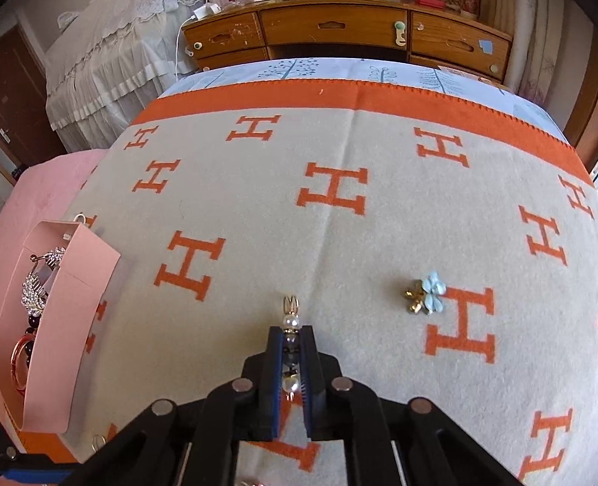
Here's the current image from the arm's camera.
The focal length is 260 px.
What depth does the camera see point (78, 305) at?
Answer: 136 millimeters.
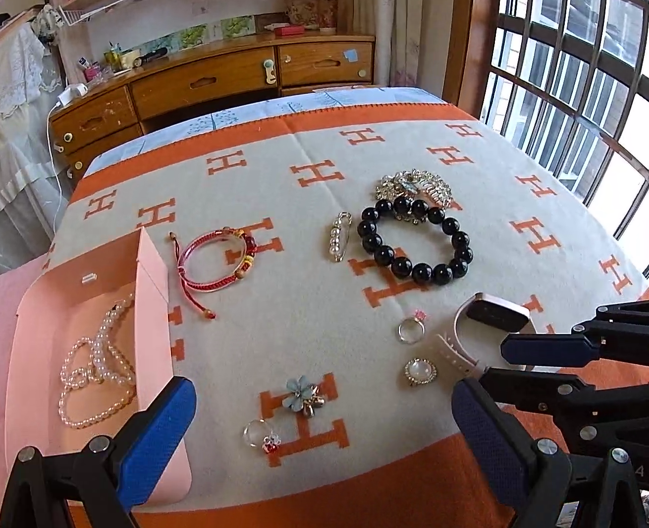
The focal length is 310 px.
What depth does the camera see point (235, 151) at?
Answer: 357 millimeters.
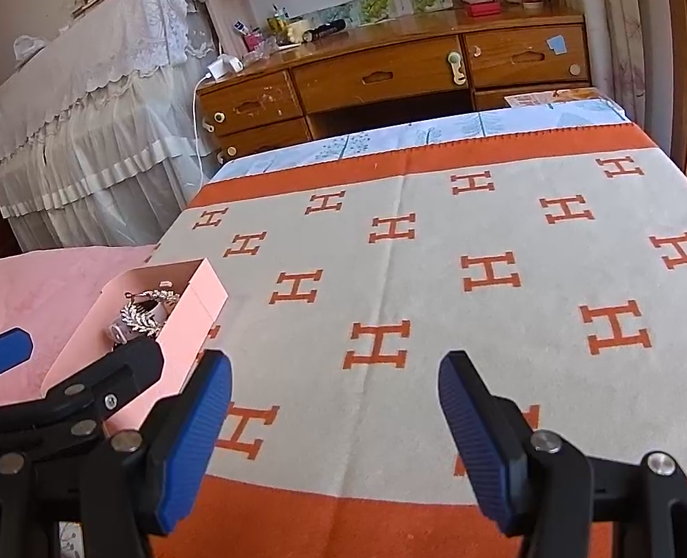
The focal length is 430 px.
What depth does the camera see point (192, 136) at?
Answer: 1340 millimeters.
